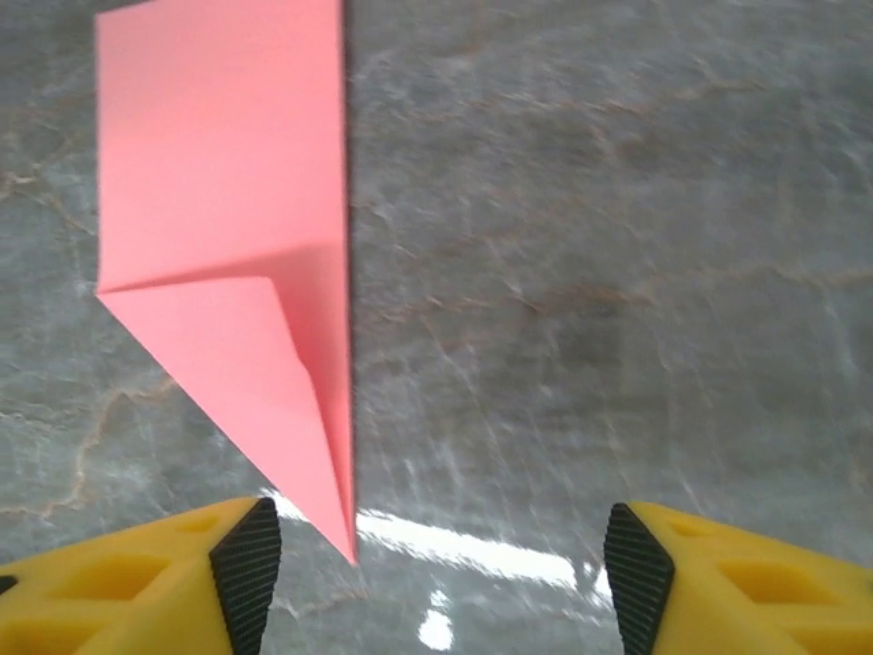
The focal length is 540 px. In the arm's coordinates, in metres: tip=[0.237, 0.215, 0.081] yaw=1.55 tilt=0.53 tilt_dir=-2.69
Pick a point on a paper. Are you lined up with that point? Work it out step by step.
Paper: at (223, 139)
Going straight down, the gripper lands at: (503, 442)
Error right in the picture ≈ -0.095 m
Error up in the picture ≈ 0.099 m
Picture right, in the arm's axes = (cos(yaw), sin(yaw)) = (cos(1.55), sin(1.55)) = (0.021, 1.000)
Picture up, in the arm's axes = (-sin(yaw), cos(yaw)) = (-1.000, 0.021)
Move = error right × picture right + error up × picture up = -0.095 × (0.021, 1.000) + 0.099 × (-1.000, 0.021) = (-0.101, -0.093) m
Target = tip + move = (0.237, 0.215) + (-0.101, -0.093) = (0.136, 0.122) m
Length of the move = √((-0.101)² + (-0.093)²) = 0.137 m
Lined up (within 0.02 m)? 0.137 ≥ 0.02, so no
